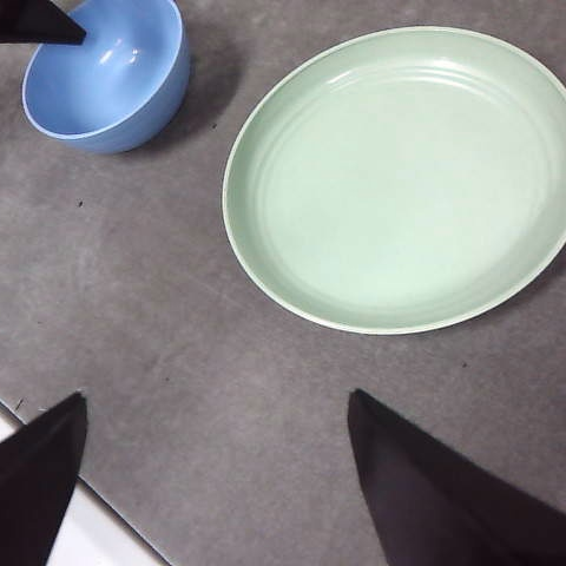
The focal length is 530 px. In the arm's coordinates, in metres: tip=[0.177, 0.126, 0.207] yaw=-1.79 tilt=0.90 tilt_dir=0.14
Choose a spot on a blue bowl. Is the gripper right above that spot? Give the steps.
Blue bowl: pixel (101, 94)
Where the gripper would land: (360, 485)
Gap right in the picture ≈ -0.177 m
Gap up in the picture ≈ 0.311 m
Picture right, in the arm's axes = (cos(yaw), sin(yaw)) = (cos(-1.79), sin(-1.79)) = (-0.217, -0.976)
Picture up, in the arm's axes = (-sin(yaw), cos(yaw)) = (0.976, -0.217)
Move = gap right × picture right + gap up × picture up = -0.177 × (-0.217, -0.976) + 0.311 × (0.976, -0.217) = (0.342, 0.105) m
New position = tip + move = (0.177, 0.126) + (0.342, 0.105) = (0.519, 0.231) m
Distance to move = √(0.342² + 0.105²) = 0.358 m
Lined up (within 0.02 m)? 0.358 ≥ 0.02, so no
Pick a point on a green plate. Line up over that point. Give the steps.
Green plate: pixel (402, 182)
Where the gripper would land: (360, 485)
Gap right in the picture ≈ 0.045 m
Gap up in the picture ≈ 0.174 m
Picture right, in the arm's axes = (cos(yaw), sin(yaw)) = (cos(-1.79), sin(-1.79)) = (-0.217, -0.976)
Picture up, in the arm's axes = (-sin(yaw), cos(yaw)) = (0.976, -0.217)
Move = gap right × picture right + gap up × picture up = 0.045 × (-0.217, -0.976) + 0.174 × (0.976, -0.217) = (0.160, -0.082) m
New position = tip + move = (0.177, 0.126) + (0.160, -0.082) = (0.337, 0.044) m
Distance to move = √(0.160² + (-0.082)²) = 0.180 m
Already lined up (within 0.02 m)? 0.180 ≥ 0.02, so no
